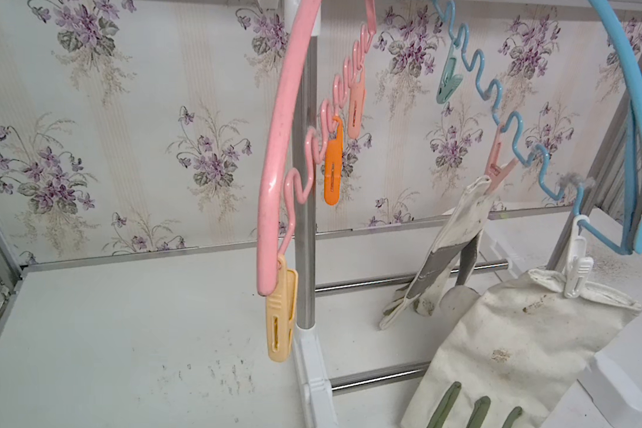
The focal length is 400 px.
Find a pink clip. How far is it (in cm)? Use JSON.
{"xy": [499, 173], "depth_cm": 43.9}
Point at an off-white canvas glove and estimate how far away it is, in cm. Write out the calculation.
Position in the image: (519, 347)
Opposite edges: (460, 320), (558, 401)
Apparent span = sqrt((558 - 460)^2 + (401 - 320)^2) = 127 px
Physical span: about 13.1 cm
Depth = focal length * physical span / apparent span = 400 * 13.1 / 127 = 41.3 cm
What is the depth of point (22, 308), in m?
0.540
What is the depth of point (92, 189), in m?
0.577
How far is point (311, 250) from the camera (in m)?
0.412
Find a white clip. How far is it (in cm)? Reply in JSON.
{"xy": [578, 264], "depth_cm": 34.7}
